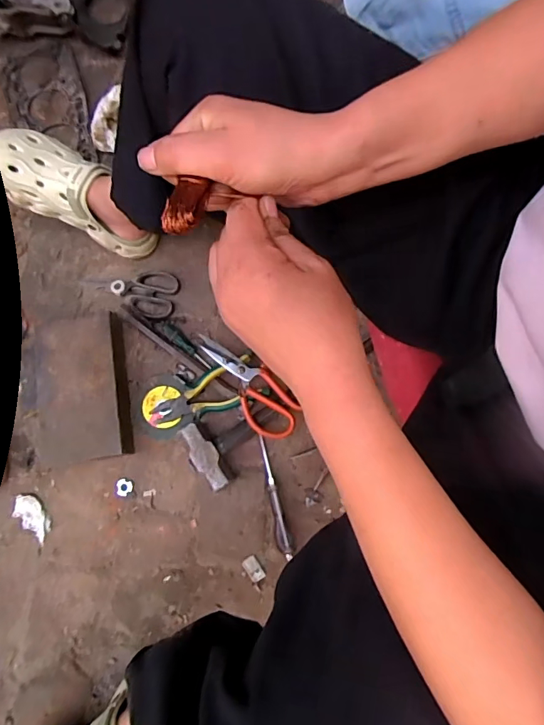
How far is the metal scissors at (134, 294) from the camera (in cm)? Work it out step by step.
Opposite edges: (86, 286), (175, 275)
Real size across the line of sight ≈ 15.2 cm
Size in the image = √((175 − 86)² + (286 − 275)²) = 90 px
Focal length ≈ 460 px
Depth = focal length × real size ÷ size in the image = 460 × 15.2 ÷ 90 = 77.7 cm
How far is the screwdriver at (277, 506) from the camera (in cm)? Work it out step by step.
Opposite edges: (259, 437), (291, 559)
Real size across the line of sight ≈ 19.6 cm
Size in the image = √((291 − 259)² + (559 − 437)²) = 126 px
Depth = focal length × real size ÷ size in the image = 460 × 19.6 ÷ 126 = 71.6 cm
